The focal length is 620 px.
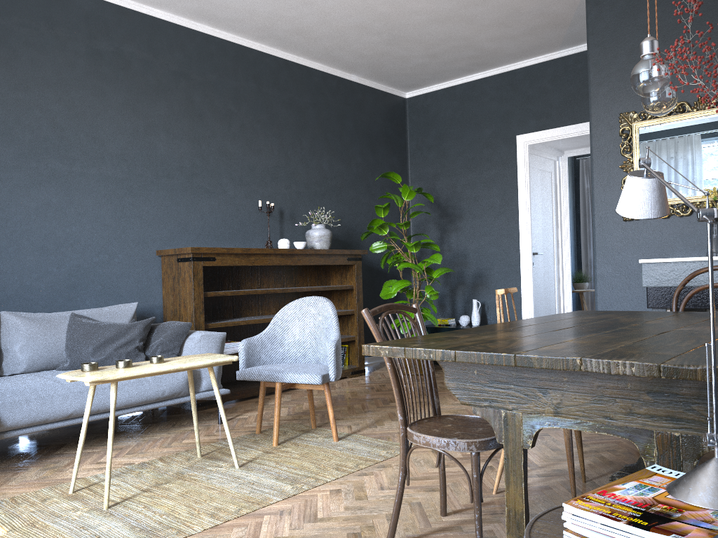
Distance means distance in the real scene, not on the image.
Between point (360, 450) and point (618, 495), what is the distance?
7.55 ft

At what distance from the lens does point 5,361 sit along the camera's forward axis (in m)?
3.62

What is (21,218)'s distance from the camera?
3.97 meters

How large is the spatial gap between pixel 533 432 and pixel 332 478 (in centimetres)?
143

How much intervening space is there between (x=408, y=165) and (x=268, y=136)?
2075 mm

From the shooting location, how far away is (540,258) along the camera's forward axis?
6501 millimetres

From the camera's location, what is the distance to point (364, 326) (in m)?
6.47

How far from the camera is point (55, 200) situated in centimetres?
413

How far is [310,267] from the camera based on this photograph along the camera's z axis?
19.1 ft

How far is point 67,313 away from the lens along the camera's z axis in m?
3.91

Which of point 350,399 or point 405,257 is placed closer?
point 350,399

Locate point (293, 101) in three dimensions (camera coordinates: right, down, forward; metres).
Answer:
(-0.61, -1.65, 5.78)

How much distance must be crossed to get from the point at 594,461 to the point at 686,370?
1.94 meters

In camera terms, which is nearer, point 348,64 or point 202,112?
point 202,112

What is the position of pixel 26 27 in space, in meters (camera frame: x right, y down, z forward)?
(-2.15, -1.62, 4.02)

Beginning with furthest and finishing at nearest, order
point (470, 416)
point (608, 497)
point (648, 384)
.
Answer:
point (470, 416)
point (648, 384)
point (608, 497)

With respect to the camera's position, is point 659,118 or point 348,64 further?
point 348,64

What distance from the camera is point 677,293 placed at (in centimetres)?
291

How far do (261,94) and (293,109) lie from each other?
38 cm

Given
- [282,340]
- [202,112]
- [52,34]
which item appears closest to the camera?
[282,340]

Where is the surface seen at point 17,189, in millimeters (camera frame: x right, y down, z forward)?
(-2170, -569, 3955)

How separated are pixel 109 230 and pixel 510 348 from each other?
11.8ft

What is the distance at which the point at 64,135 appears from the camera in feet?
13.7
